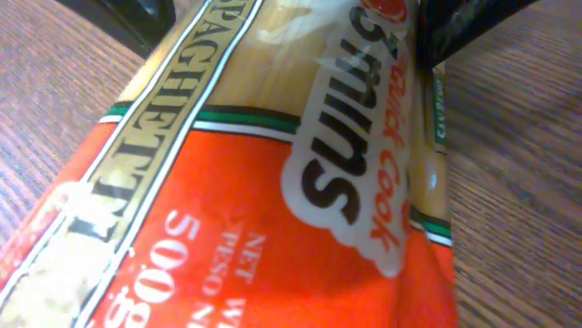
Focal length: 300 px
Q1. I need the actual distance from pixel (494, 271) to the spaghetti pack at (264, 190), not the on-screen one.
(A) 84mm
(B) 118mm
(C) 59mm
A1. C

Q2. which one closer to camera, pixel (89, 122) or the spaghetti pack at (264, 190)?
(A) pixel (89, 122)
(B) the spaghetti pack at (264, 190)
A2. B

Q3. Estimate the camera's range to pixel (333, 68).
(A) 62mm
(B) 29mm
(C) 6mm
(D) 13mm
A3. A

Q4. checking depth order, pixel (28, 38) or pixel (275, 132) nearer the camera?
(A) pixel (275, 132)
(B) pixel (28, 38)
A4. A

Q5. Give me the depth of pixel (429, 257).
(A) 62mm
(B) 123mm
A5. A

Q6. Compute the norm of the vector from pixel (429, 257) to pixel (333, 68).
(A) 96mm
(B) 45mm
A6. B

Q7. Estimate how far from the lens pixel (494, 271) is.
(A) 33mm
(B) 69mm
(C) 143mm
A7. B

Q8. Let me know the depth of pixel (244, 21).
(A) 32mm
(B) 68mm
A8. B

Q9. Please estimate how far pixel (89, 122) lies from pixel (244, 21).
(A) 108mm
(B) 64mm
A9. B

